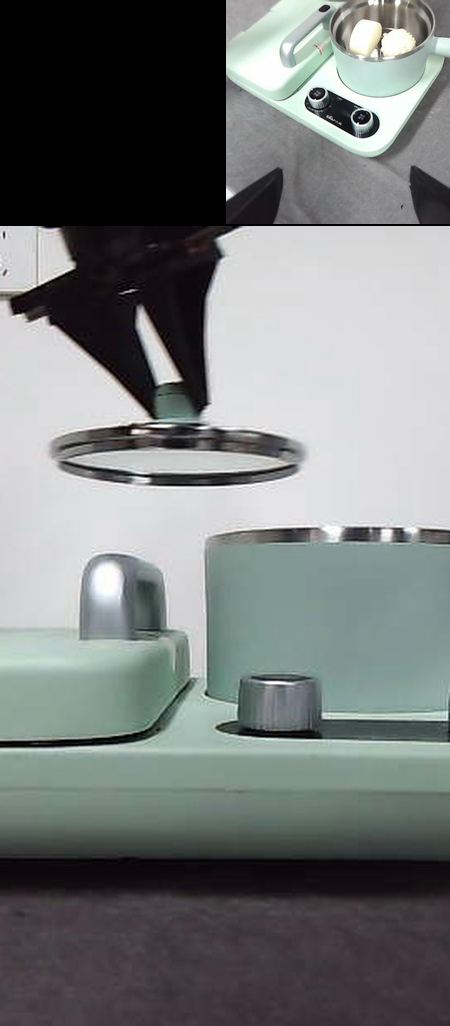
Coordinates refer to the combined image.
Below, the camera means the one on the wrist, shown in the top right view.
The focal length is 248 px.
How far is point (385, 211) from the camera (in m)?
0.355
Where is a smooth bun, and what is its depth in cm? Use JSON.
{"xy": [364, 37], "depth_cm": 38.8}
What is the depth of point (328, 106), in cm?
40.0
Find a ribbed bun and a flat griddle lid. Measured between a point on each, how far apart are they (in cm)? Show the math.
Ribbed bun: at (398, 42), depth ≈ 36.9 cm
Flat griddle lid: at (264, 56), depth ≈ 43.6 cm
Offset across the image ≈ 22.1 cm
Depth offset = 43.6 − 36.9 = 6.7 cm
Distance = √(offset across the image² + depth offset²) = √(22.1² + 6.7²) = 23.1 cm
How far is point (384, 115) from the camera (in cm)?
38.2
